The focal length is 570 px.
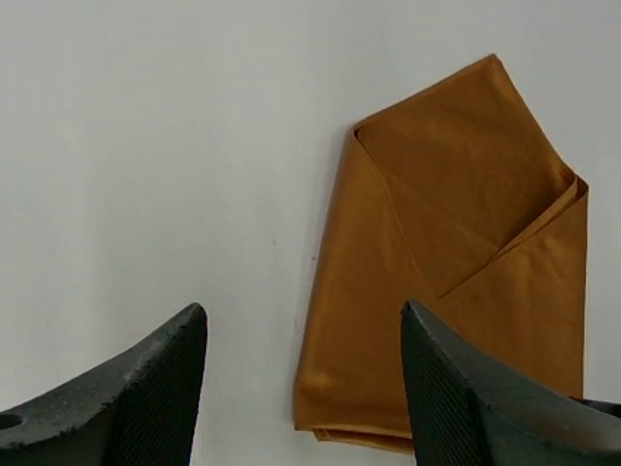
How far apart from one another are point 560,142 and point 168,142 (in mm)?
357

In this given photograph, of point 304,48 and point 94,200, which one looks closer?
point 94,200

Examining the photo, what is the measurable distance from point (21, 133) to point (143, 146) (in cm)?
6.8

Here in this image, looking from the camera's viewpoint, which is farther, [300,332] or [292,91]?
[292,91]

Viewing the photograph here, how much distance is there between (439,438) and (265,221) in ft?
0.910

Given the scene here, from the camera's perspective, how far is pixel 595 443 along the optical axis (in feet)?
0.211

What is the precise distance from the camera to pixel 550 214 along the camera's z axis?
47.9cm

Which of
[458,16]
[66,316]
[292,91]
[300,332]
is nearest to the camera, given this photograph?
[66,316]

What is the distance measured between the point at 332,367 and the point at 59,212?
18.8cm

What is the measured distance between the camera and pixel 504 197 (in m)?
0.473

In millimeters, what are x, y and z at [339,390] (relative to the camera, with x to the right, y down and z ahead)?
(18, 100, 361)

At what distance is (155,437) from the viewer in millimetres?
100

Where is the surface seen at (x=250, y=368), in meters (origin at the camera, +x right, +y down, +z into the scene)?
(-0.036, 0.082, 0.345)

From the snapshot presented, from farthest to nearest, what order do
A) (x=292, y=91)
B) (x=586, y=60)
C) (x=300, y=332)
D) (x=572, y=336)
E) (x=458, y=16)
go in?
(x=586, y=60) → (x=458, y=16) → (x=572, y=336) → (x=292, y=91) → (x=300, y=332)

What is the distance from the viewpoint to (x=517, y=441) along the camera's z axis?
0.067 metres

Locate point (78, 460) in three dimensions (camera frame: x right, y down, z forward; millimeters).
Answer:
(-28, 28, 68)

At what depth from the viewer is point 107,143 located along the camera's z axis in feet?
1.120

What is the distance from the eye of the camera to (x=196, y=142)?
0.367 m

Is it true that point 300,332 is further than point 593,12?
No

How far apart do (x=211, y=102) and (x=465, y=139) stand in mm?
212

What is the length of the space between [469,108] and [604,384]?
25.5 centimetres

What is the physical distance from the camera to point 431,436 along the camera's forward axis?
0.366 ft

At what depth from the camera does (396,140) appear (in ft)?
1.434
